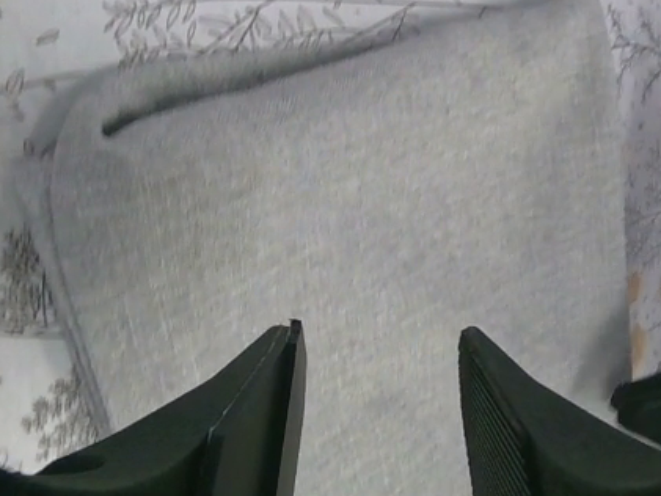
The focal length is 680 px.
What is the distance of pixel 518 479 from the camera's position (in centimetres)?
7.3

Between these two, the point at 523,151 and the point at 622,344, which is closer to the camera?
the point at 523,151

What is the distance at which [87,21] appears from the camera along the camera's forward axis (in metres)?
0.18

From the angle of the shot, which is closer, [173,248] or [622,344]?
[173,248]

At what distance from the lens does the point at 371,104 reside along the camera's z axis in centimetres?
21.8

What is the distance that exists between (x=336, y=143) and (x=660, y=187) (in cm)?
26.0

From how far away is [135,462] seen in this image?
2.93 inches

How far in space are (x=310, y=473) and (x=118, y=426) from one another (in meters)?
0.08

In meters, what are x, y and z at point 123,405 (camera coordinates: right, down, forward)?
(-0.057, 0.044, 0.192)

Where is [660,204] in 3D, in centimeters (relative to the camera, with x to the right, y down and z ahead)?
(19.8, -2.6, 38.9)

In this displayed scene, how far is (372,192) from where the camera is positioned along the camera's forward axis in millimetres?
231

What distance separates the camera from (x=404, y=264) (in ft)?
0.84

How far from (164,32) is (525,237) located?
0.18 metres

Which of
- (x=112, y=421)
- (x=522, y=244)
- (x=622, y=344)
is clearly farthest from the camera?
(x=622, y=344)

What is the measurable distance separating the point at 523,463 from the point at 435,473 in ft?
0.73

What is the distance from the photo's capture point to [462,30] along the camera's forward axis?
24.2cm

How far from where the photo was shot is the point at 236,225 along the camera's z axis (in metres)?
0.20

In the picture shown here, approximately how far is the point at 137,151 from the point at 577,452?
139 millimetres

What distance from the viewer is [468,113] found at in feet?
0.82

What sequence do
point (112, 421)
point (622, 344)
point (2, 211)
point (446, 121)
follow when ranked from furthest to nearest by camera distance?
point (622, 344) > point (446, 121) > point (112, 421) > point (2, 211)

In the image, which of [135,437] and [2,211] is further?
[2,211]

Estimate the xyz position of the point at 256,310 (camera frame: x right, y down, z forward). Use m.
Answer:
(-0.023, 0.019, 0.215)

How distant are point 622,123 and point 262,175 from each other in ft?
0.78
